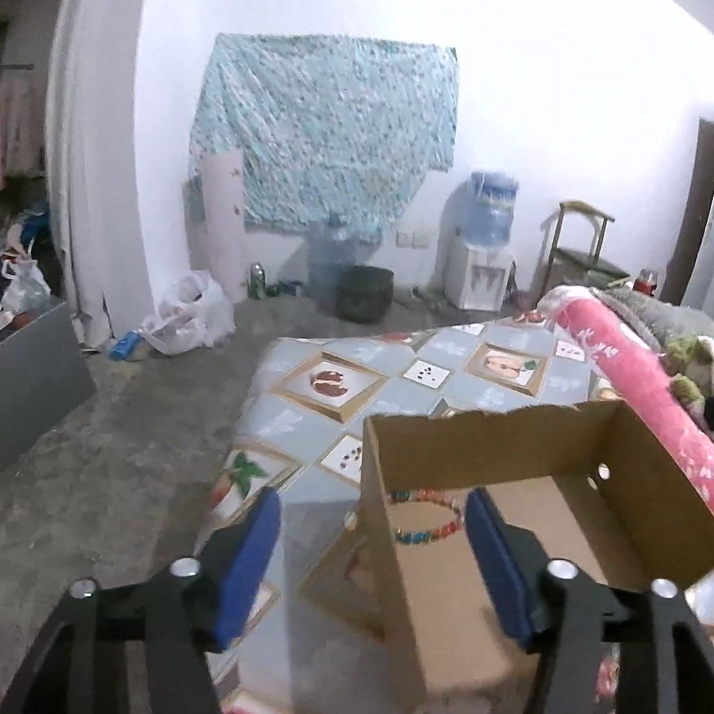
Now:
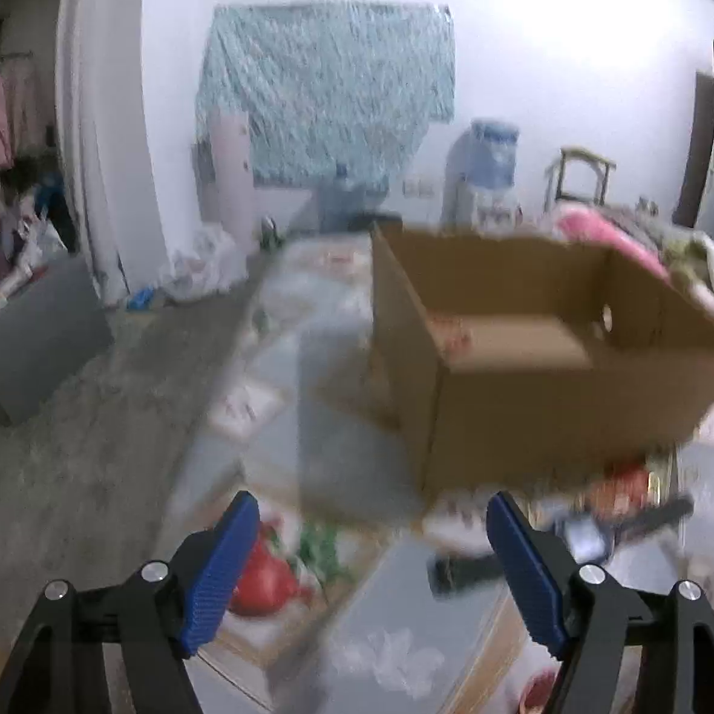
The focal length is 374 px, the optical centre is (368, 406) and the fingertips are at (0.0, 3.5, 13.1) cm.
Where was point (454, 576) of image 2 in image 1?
out of view
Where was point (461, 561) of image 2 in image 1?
out of view
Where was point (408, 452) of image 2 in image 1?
[390, 664]
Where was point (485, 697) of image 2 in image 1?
out of view
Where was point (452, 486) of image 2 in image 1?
[428, 700]
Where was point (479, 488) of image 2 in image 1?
[454, 698]
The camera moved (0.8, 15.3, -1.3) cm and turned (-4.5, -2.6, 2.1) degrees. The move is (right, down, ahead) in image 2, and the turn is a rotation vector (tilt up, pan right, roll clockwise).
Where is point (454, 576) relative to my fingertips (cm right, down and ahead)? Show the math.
Same point in image 1: out of view, so can't triangulate
Estimated depth ≈ 20.0 cm
Right of the camera ≈ 5.1 cm
Down from the camera ≈ 10.0 cm
From the fingertips = (right, down, depth) − fingertips = (5.1, 10.0, 20.0) − (0.0, 3.5, 13.1) = (5.1, 6.5, 6.9) cm
Between the fingers? no
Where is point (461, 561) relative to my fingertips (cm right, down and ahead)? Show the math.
Same point in image 1: out of view, so can't triangulate
Estimated depth ≈ 20.6 cm
Right of the camera ≈ 5.6 cm
Down from the camera ≈ 9.3 cm
From the fingertips = (right, down, depth) − fingertips = (5.6, 9.3, 20.6) − (0.0, 3.5, 13.1) = (5.6, 5.8, 7.5) cm
Between the fingers? no
